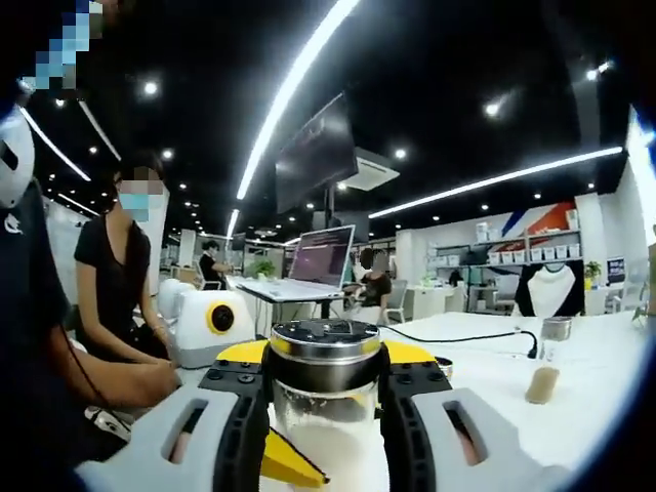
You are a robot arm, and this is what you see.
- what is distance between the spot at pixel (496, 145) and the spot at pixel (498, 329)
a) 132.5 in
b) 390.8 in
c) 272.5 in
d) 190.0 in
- a)
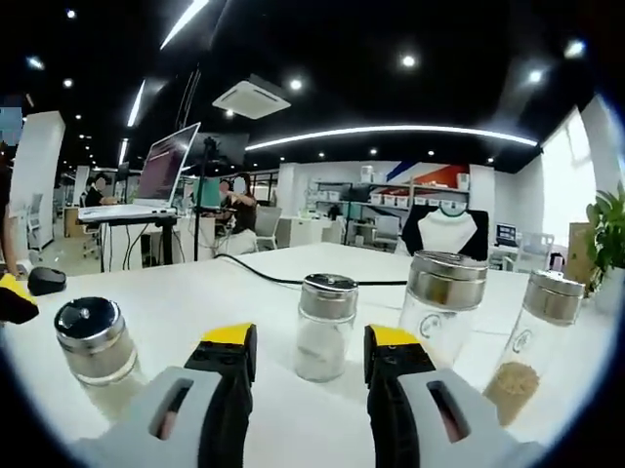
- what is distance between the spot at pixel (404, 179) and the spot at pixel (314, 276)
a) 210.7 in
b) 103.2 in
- a)
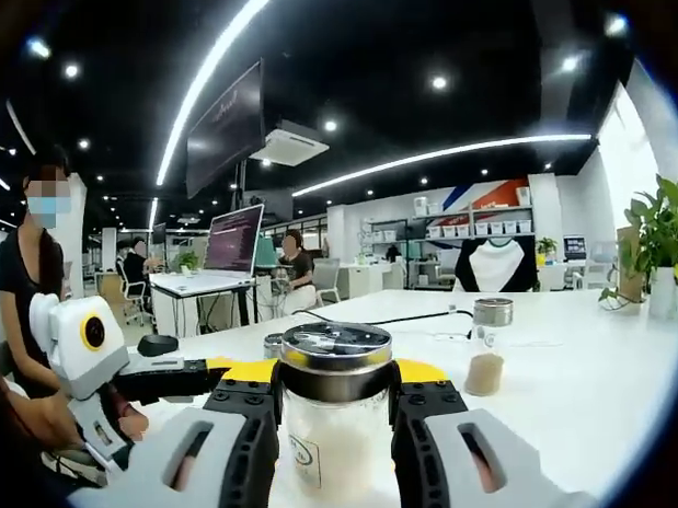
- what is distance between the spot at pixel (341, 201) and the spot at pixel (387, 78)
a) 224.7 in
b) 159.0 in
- b)
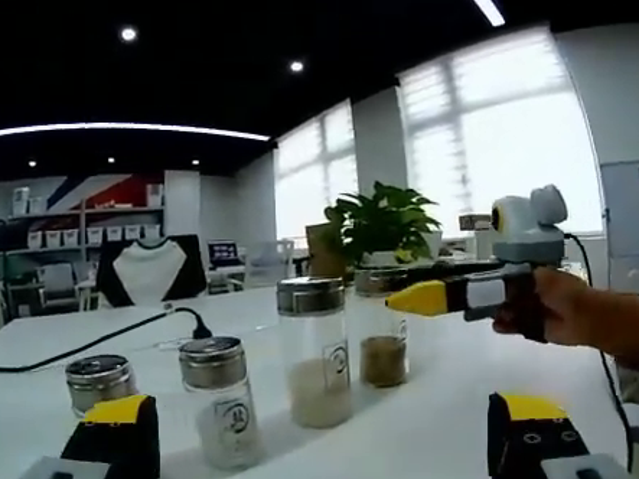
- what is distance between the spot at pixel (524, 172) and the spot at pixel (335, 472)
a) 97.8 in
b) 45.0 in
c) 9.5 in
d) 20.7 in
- a)
